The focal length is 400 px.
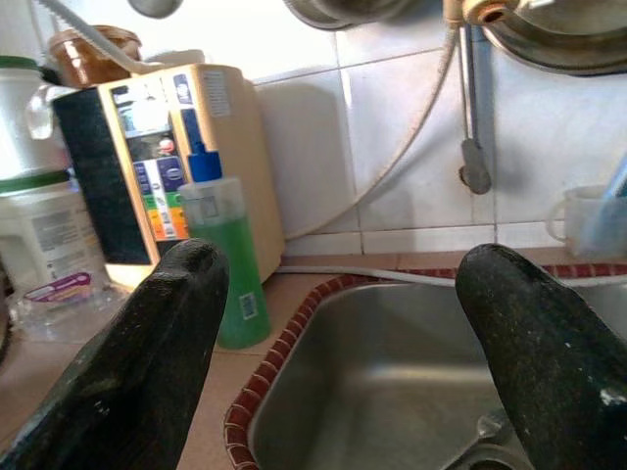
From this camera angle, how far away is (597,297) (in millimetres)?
446

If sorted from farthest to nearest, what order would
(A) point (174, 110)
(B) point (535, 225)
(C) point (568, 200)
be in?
1. (B) point (535, 225)
2. (C) point (568, 200)
3. (A) point (174, 110)

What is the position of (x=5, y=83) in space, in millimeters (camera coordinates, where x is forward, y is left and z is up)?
(533, 420, 202)

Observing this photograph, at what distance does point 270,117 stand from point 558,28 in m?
0.377

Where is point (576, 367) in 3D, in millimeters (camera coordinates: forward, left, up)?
(62, -42, -22)

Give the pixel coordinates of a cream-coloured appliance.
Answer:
(183, 167)

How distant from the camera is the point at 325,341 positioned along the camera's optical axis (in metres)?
0.496

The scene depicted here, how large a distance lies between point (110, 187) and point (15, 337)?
9.55 inches

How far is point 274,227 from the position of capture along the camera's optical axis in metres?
0.578

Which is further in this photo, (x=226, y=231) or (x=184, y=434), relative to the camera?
(x=226, y=231)

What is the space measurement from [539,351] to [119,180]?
1.684 feet

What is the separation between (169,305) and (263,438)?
0.950ft

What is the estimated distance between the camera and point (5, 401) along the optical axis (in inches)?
15.23

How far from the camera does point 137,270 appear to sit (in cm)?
52.9

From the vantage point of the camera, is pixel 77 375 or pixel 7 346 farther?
pixel 7 346

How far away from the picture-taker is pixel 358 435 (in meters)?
0.481

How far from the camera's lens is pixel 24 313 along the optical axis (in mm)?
504

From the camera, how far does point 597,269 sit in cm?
45.8
